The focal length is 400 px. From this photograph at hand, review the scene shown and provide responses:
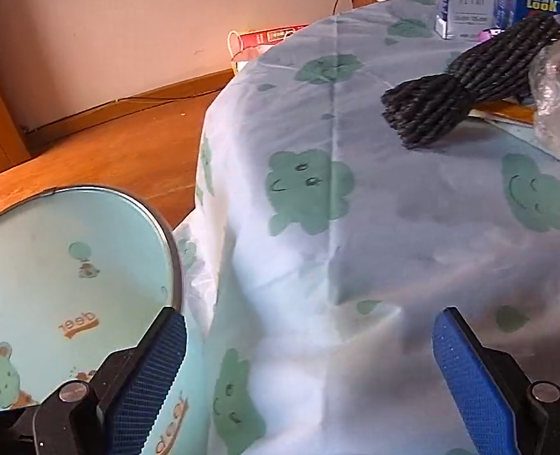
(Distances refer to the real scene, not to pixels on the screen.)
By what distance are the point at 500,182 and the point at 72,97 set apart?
5.903ft

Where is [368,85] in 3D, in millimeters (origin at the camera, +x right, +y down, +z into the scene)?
(65, -105, 277)

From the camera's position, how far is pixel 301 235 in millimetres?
178

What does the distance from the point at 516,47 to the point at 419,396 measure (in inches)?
7.36

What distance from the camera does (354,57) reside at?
0.317 meters

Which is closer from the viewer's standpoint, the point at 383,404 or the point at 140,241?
the point at 383,404

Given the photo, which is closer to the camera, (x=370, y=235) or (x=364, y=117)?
(x=370, y=235)

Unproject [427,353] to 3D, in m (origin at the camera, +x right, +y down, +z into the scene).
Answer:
(0.050, 0.044, 0.124)

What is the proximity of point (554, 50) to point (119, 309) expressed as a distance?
367mm

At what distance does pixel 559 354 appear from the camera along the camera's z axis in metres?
0.113

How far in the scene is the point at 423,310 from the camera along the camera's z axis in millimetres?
134

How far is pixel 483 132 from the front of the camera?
0.225m

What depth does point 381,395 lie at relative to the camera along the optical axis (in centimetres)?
12.2

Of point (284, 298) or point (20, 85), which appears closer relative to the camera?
point (284, 298)

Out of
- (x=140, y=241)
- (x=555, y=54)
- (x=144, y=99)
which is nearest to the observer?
(x=555, y=54)

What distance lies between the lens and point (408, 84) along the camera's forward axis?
19.9 cm

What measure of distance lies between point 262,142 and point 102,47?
1576 millimetres

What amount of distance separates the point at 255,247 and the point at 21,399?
0.273 metres

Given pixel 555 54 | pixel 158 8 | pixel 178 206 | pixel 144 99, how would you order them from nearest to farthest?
1. pixel 555 54
2. pixel 178 206
3. pixel 158 8
4. pixel 144 99

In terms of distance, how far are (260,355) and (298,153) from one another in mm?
113

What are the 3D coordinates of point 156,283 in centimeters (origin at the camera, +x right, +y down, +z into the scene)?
(-9.6, 4.3, 29.4)

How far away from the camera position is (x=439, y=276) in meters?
0.148

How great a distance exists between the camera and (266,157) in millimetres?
226
